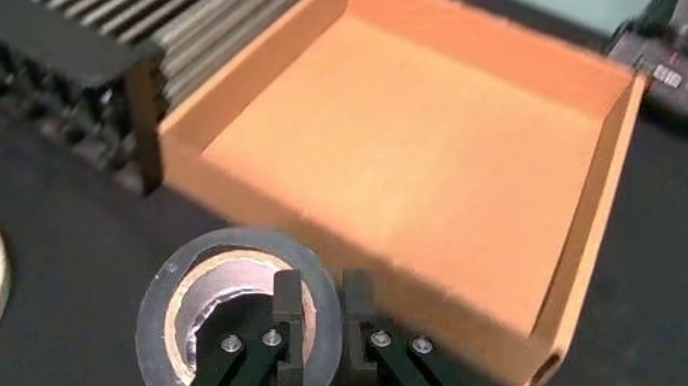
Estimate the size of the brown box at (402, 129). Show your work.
Actual size ≈ 20.2 cm
Edges: (255, 42), (597, 246)
Size in the image = sqrt((597 - 255)^2 + (246 - 42)^2) = 398 px
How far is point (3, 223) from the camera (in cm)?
28.7
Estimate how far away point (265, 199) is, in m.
0.266
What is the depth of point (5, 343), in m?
0.244
